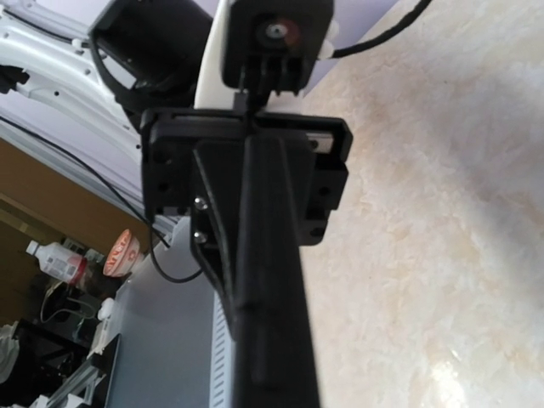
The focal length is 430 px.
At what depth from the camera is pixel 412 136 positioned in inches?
16.25

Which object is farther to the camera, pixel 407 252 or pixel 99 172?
pixel 99 172

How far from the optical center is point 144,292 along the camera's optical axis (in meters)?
0.82

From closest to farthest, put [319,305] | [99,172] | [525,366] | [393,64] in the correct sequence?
[525,366] < [319,305] < [393,64] < [99,172]

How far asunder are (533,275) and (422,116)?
21.9 cm

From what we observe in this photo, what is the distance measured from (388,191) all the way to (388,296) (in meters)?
0.11

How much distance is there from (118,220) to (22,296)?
3.47 m

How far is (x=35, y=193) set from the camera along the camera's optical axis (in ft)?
5.26

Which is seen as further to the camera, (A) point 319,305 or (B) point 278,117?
(A) point 319,305

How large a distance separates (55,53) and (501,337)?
1.283 ft

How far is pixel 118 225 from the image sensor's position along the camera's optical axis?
1768 millimetres

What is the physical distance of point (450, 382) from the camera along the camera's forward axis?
249mm

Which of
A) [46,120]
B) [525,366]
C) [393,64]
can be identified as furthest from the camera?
[46,120]

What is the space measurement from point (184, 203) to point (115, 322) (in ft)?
2.50

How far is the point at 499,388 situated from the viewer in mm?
222

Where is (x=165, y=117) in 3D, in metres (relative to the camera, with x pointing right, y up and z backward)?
(-0.046, 0.039, -0.189)

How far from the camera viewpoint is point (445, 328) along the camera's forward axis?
27.4 cm

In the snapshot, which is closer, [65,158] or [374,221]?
[374,221]

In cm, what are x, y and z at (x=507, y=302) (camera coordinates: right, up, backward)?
(15.0, -6.1, -24.6)

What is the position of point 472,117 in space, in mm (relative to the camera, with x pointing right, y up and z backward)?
(179, 76, -356)

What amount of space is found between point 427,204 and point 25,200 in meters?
1.64

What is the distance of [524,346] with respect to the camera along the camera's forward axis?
0.22 meters

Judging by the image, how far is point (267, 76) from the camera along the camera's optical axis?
0.16m
